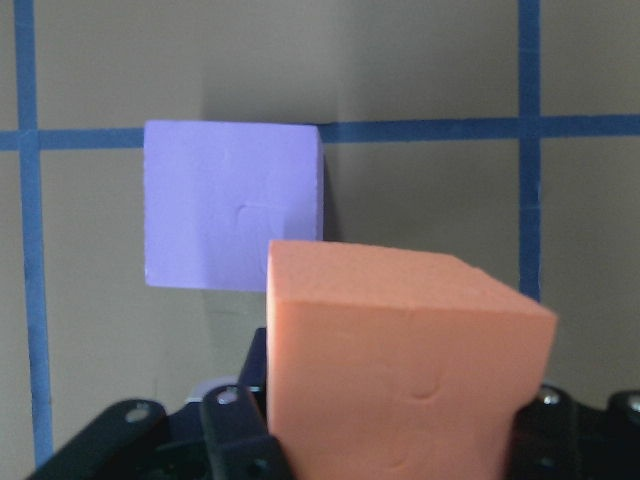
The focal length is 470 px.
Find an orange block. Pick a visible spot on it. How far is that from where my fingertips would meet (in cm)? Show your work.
Where the fingertips would meet: at (361, 352), depth ≈ 15.9 cm
Orange block: at (407, 359), depth ≈ 9.2 cm
Ahead = object depth - fingertip depth = 9.2 - 15.9 = -6.7 cm
Right of the fingertips ≈ 0.4 cm
Down from the fingertips ≈ -1.5 cm
Total distance = √(ahead² + right² + down²) = √((-6.7)² + 0.4² + (-1.5)²) = 6.9 cm
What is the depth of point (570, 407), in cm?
10.3
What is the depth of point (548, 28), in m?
0.212
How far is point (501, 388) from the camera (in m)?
0.096
